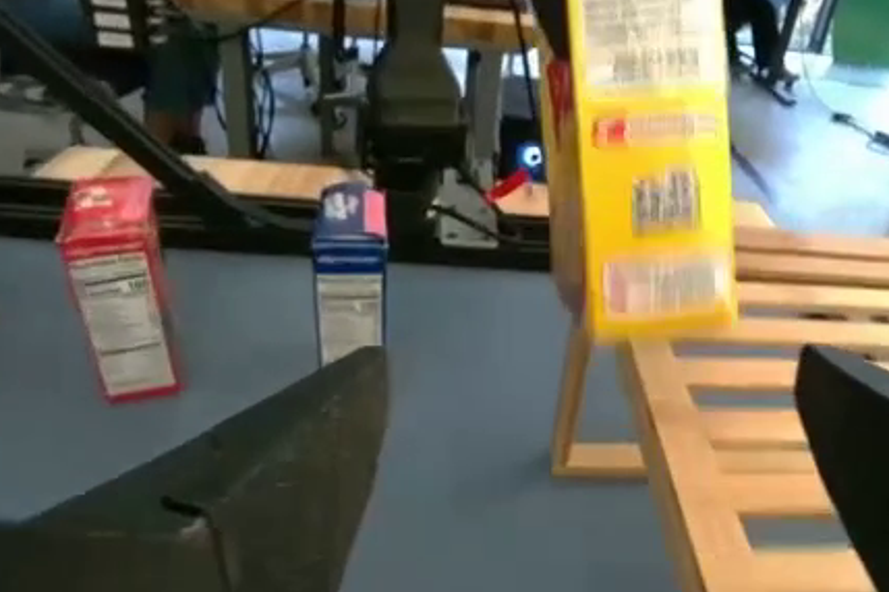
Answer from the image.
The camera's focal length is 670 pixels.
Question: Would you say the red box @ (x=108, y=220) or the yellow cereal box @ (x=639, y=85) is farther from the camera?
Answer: The red box.

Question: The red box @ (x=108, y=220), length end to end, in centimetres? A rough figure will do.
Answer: Approximately 13 centimetres.

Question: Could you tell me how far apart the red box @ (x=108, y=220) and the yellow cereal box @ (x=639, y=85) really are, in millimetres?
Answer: Approximately 326 millimetres.

